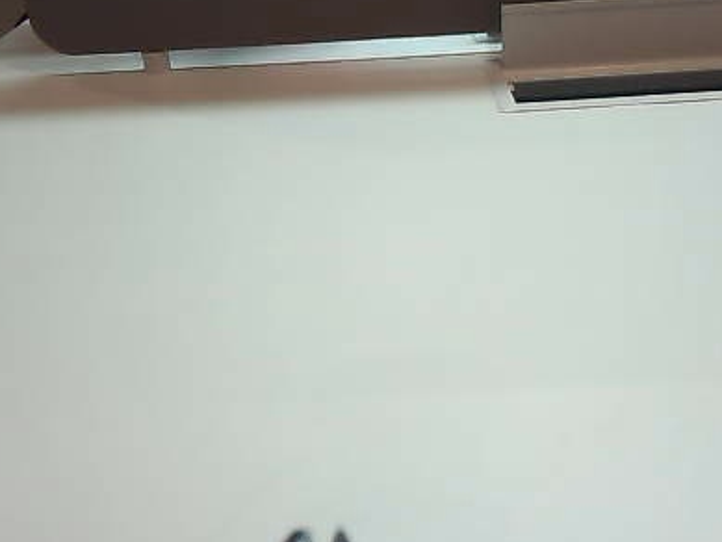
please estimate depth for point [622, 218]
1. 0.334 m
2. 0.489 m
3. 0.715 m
2
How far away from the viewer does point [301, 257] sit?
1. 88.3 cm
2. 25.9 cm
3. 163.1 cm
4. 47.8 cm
4
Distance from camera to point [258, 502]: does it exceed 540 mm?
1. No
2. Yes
1
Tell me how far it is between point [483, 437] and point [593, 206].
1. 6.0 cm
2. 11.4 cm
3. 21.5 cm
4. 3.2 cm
3
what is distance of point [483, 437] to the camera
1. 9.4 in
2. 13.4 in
2
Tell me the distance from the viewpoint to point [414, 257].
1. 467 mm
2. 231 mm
1
